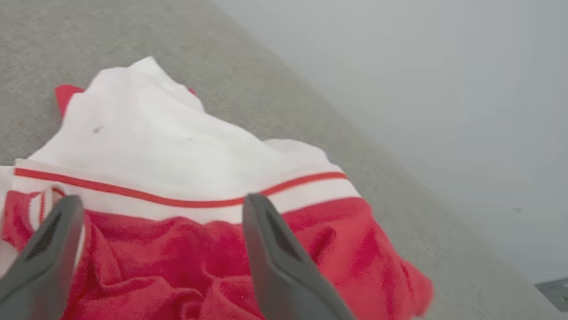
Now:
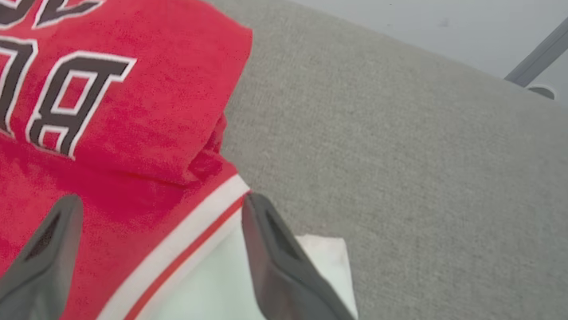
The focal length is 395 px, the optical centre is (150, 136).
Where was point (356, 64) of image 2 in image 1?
[419, 266]
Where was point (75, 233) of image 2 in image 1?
on the gripper
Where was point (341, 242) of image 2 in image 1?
out of view
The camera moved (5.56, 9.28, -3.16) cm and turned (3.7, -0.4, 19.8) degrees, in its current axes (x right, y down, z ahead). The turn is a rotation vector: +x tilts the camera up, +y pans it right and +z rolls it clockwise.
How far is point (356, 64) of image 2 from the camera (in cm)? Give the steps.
Same point in image 1: (419, 266)
Lens distortion: small
With the camera's turn undone = (419, 266) rotated by (-3.7, 0.4, -19.8) degrees = (460, 193)
Shift in y = 193 - 64 = 129 px
Pixels from centre = 193 - 136 = 57 px
Depth = (focal length · move down - pixels from centre · move ahead) / shift = (395 · 9.28 - 57 · (-3.16)) / 129 = (3665.6 - (-180.12)) / 129 = 3845.72 / 129 = 29.8 cm
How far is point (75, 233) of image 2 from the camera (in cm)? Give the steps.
Same point in image 1: it moves with the camera, so can't triangulate
Depth by eye ≈ 10.0 cm
